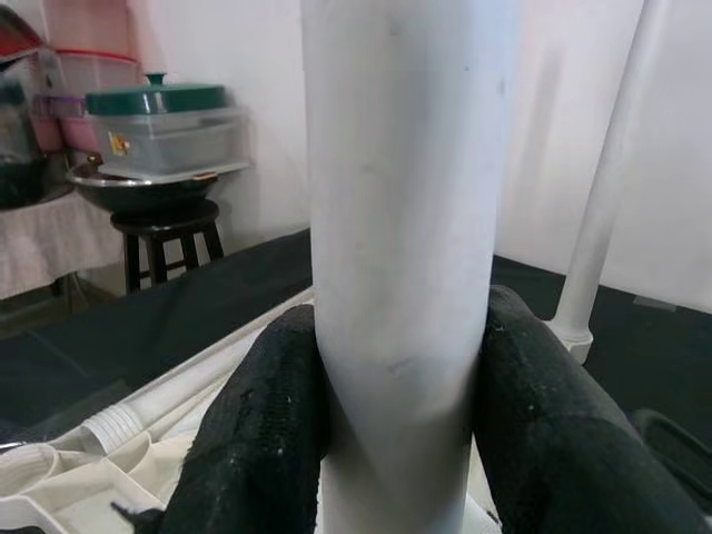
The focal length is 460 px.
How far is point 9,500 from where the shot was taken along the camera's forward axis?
1.138 feet

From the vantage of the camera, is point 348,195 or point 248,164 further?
point 248,164

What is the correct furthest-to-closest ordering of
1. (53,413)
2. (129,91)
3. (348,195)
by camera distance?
(129,91), (53,413), (348,195)

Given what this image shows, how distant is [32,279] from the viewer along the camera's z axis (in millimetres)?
1050

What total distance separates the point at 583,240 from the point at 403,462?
516 mm

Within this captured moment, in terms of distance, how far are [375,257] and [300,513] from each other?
0.036 m

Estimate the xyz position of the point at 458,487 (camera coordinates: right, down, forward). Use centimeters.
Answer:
(1.7, 4.0, 8.1)

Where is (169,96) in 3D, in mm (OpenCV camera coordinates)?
(-388, -345, 886)

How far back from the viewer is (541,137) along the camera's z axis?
29.77 inches

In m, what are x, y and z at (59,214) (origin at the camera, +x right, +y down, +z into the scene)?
(-0.701, -0.127, 1.019)

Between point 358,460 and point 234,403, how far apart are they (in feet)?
0.082

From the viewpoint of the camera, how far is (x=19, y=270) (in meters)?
1.020

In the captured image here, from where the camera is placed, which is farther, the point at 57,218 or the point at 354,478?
the point at 57,218

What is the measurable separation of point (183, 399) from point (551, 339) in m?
0.438

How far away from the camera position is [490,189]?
63mm

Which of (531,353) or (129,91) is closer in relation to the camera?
(531,353)

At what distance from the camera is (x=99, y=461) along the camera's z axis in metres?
0.365

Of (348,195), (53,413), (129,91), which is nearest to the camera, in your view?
(348,195)

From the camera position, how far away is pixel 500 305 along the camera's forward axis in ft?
0.252

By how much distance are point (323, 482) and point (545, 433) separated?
4.5 centimetres

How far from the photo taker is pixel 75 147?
1002 millimetres

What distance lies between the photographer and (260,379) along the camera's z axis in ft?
0.216

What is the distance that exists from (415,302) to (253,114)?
1045 mm
